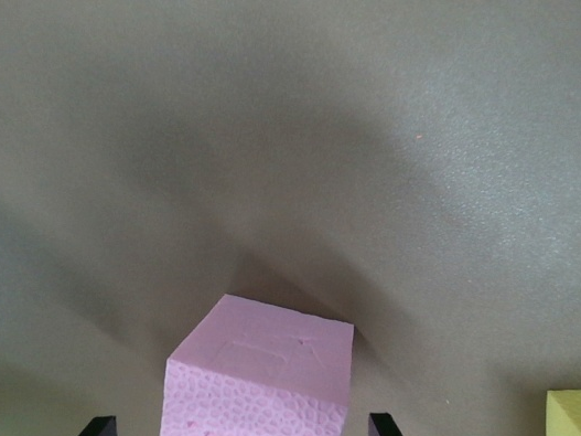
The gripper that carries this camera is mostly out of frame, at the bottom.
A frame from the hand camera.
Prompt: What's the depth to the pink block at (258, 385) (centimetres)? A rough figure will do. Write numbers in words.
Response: thirteen centimetres

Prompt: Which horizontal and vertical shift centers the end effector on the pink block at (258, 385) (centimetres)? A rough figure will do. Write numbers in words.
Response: one centimetre right and three centimetres up

